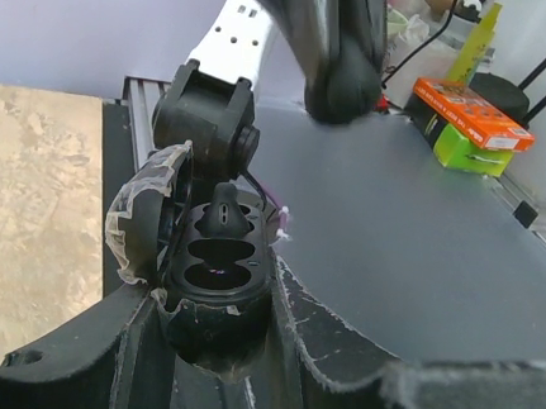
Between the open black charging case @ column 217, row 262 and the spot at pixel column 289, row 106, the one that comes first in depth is the open black charging case @ column 217, row 262.
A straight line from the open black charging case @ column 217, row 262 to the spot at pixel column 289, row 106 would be 657 mm long.
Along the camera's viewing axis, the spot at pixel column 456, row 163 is 753 mm out.
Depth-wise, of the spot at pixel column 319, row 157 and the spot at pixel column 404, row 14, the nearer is the spot at pixel column 319, row 157.
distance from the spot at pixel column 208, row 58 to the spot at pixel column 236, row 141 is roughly 73 mm
